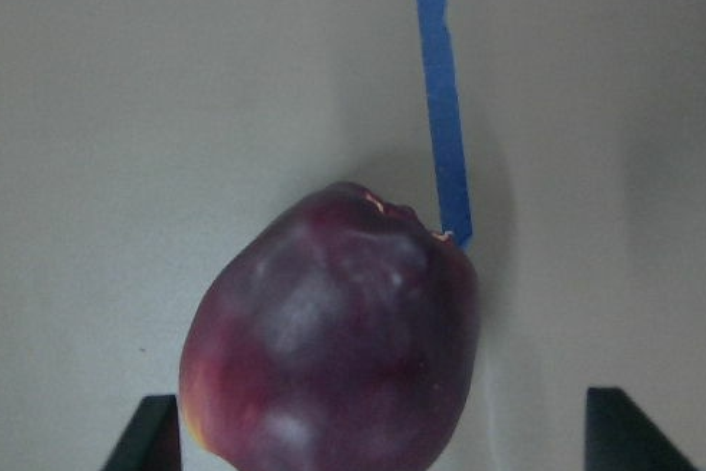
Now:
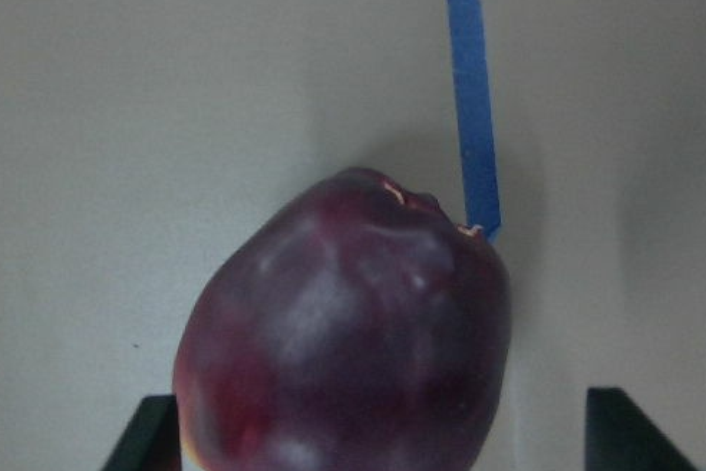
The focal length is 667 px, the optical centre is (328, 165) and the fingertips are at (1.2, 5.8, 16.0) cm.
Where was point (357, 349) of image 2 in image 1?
[343, 337]
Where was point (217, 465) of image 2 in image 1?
[220, 444]
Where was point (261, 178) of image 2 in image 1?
[256, 194]
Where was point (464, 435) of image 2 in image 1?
[439, 413]
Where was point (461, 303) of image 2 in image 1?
[433, 297]
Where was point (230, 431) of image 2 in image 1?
[231, 412]
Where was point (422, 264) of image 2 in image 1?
[400, 264]
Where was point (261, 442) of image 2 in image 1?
[260, 420]
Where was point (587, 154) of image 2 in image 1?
[549, 168]
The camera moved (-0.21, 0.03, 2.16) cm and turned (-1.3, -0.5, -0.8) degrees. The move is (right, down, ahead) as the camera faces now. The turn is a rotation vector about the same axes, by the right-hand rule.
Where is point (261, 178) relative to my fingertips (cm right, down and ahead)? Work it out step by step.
Same point in image 1: (256, 194)
Lens distortion: small
With the camera's turn undone = (256, 194) rotated by (1.3, 0.5, 0.8) degrees = (262, 178)
Shift in x = 262 - 261 = 1 px, too small to triangulate
Depth ≈ 20.4 cm
Right of the camera = (x - centre x) × depth / focal length = (261 - 328) × 20.4 / 667 = -2.0 cm
Down from the camera = (y - centre y) × depth / focal length = (178 - 165) × 20.4 / 667 = 0.4 cm
Offset = (right, down, depth) - fingertips = (-2.0, 0.4, 20.4) - (1.2, 5.8, 16.0) = (-3.2, -5.4, 4.4) cm
Between the fingers? no
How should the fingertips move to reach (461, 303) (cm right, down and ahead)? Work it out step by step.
Same point in image 1: (433, 297)
Lens distortion: small
With the camera's turn undone = (433, 297) rotated by (1.3, 0.5, 0.8) degrees = (437, 283)
Shift in x = 437 - 461 = -24 px
Pixels from centre = 437 - 328 = 109 px
Depth = (focal length × move right - pixels from centre × move ahead) / shift = (667 × (-0.21) - 109 × 2.16) / (-24) = (-140.07 - 235.44) / (-24) = -375.51 / (-24) = 15.6 cm
Right of the camera = (x - centre x) × depth / focal length = (461 - 328) × 15.6 / 667 = 3.1 cm
Down from the camera = (y - centre y) × depth / focal length = (303 - 165) × 15.6 / 667 = 3.2 cm
Offset = (right, down, depth) - fingertips = (3.1, 3.2, 15.6) - (1.2, 5.8, 16.0) = (1.9, -2.6, -0.4) cm
Between the fingers? no
